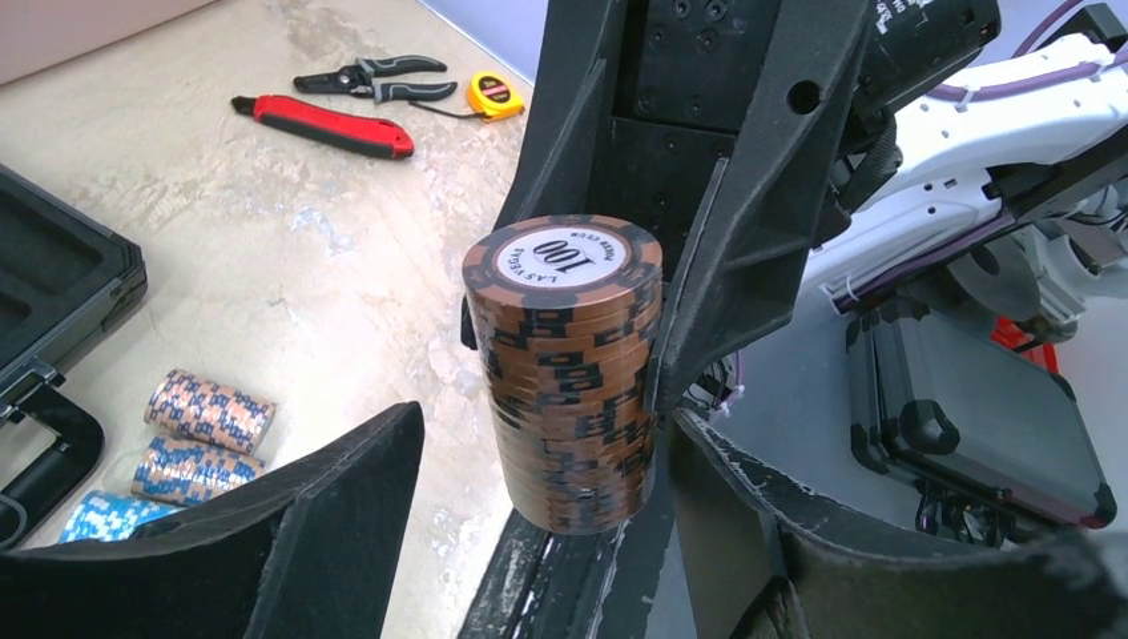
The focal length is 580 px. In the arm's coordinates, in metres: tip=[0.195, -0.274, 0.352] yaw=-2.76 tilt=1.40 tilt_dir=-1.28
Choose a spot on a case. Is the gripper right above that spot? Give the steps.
Case: at (72, 266)
Where the gripper would land: (543, 417)
Error right in the image ≈ -0.215 m
Error up in the image ≈ 0.167 m
Image right, in the arm's axes = (cos(yaw), sin(yaw)) = (cos(-2.76), sin(-2.76)) = (-0.928, -0.372)
Image up, in the arm's axes = (-sin(yaw), cos(yaw)) = (0.372, -0.928)
Move = error right × image right + error up × image up = -0.215 × (-0.928, -0.372) + 0.167 × (0.372, -0.928) = (0.262, -0.075) m
New position = tip + move = (0.195, -0.274) + (0.262, -0.075) = (0.457, -0.349) m
Length of the move = √(0.262² + (-0.075)²) = 0.273 m
Lined up (within 0.02 m)? 0.273 ≥ 0.02, so no
